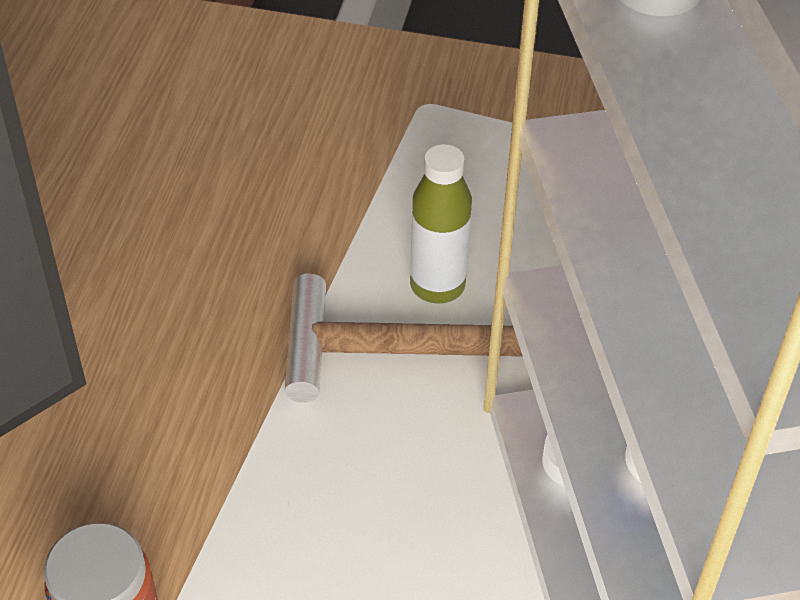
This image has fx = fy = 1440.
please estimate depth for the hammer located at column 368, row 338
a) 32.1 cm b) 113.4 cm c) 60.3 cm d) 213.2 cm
b
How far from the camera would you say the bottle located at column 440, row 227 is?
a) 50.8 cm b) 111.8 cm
b
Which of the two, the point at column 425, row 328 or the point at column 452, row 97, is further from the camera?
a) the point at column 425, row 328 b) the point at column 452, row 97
b
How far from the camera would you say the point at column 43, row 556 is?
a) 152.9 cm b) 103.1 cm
b
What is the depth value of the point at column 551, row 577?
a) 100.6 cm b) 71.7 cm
a
